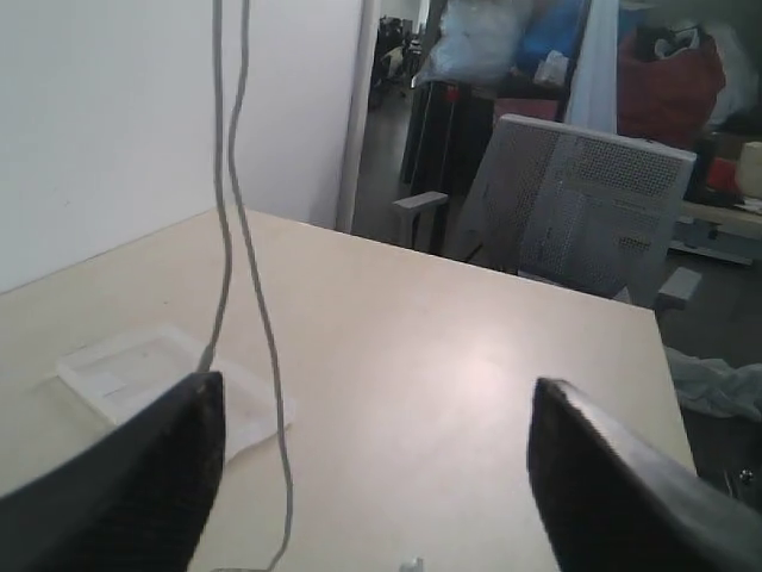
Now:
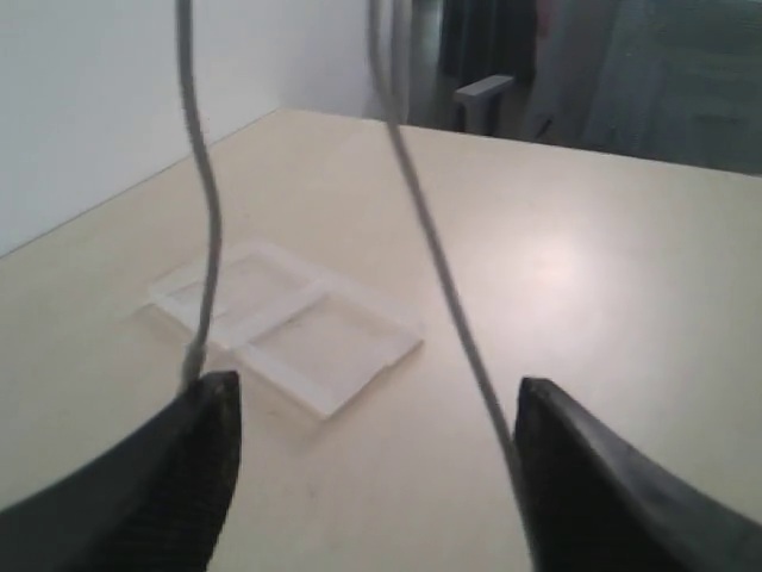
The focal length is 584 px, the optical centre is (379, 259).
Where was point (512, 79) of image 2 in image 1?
[446, 196]
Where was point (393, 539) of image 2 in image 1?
out of view
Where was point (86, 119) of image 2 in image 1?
[30, 208]
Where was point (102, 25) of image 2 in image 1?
[58, 132]
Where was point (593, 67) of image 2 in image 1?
[519, 193]
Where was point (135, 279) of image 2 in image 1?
[46, 353]
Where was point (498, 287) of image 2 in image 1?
[372, 382]
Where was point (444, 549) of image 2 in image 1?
out of view
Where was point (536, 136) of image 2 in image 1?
[473, 249]
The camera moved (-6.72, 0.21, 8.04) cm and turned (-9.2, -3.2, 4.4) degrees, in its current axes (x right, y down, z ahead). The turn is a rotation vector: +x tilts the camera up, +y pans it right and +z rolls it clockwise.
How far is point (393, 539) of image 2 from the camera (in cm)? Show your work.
Same point in image 1: out of view, so can't triangulate
Depth ≈ 28.5 cm
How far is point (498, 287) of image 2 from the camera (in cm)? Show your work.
Same point in image 1: (372, 382)
Lens distortion: small
Corrected for the turn = (372, 382) rotated by (9.2, 3.2, -4.4) degrees = (410, 286)
Disparity in x = 410 - 498 = -88 px
Pixels from centre = 410 - 379 = 31 px
Depth = (focal length * move right - pixels from centre * move ahead) / disparity = (584 * (-6.72) - 31 * 8.04) / (-88) = (-3924.48 - 249.24) / (-88) = -4173.72 / (-88) = 47.4 cm
